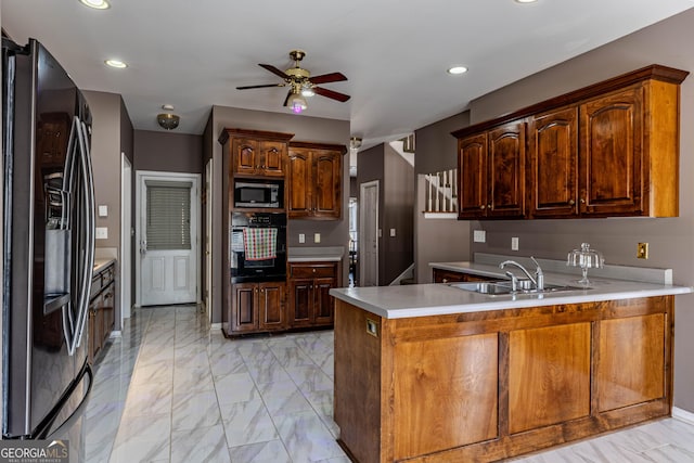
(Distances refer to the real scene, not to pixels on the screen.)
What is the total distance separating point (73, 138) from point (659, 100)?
131 inches

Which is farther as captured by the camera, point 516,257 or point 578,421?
point 516,257

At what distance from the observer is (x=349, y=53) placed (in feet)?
11.8

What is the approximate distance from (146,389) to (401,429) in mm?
2205

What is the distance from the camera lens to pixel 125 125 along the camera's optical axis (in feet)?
17.2

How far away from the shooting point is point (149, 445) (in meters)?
2.48

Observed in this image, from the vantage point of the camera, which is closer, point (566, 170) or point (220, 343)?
point (566, 170)

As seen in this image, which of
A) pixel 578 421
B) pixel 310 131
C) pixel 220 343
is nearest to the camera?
pixel 578 421

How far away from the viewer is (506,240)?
4.36 metres

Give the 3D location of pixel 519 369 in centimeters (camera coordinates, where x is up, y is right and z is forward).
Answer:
(-74, 93, 232)

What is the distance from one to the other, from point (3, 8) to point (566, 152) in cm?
410

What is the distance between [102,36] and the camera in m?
3.29

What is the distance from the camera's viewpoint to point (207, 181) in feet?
19.1

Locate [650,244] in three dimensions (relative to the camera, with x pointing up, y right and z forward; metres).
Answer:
(-0.09, 2.15, 3.05)

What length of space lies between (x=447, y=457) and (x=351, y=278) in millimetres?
8946

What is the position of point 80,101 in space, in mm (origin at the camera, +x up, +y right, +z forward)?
(560, -1146, 1851)

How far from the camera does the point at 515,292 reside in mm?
2541

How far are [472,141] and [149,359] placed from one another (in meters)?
3.77

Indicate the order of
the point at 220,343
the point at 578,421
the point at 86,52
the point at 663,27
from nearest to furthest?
the point at 578,421 < the point at 663,27 < the point at 86,52 < the point at 220,343

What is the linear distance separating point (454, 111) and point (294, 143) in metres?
2.06

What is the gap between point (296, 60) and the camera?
3660 millimetres

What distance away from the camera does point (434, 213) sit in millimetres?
6750

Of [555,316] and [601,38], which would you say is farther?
[601,38]
